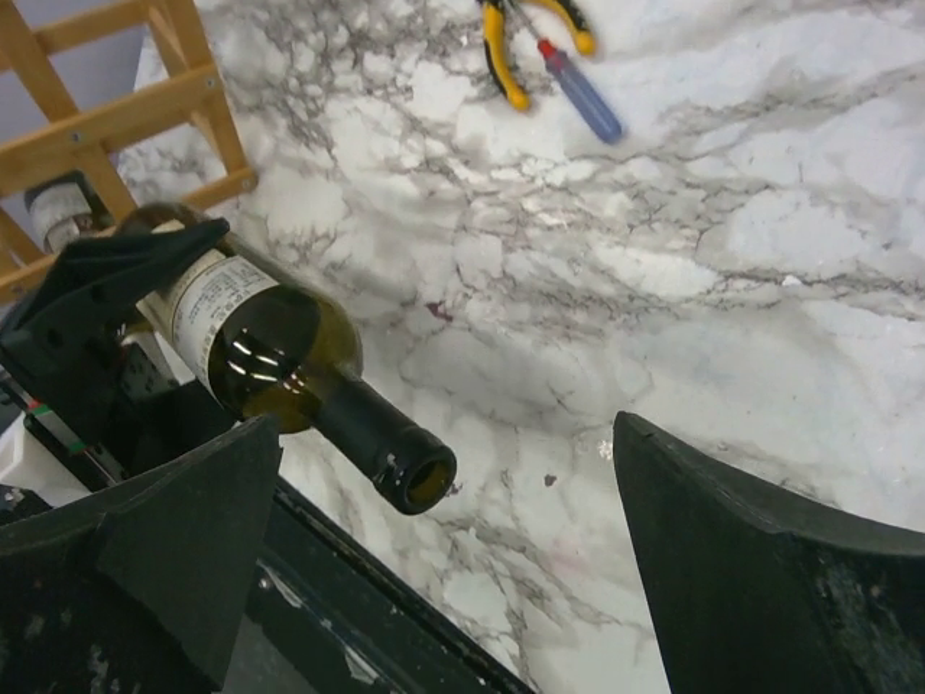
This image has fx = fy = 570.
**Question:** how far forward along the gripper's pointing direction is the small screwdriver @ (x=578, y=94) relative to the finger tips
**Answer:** approx. 0.272 m

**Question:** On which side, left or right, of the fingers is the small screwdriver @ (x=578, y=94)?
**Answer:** right

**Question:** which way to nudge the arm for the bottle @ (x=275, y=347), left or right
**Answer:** left

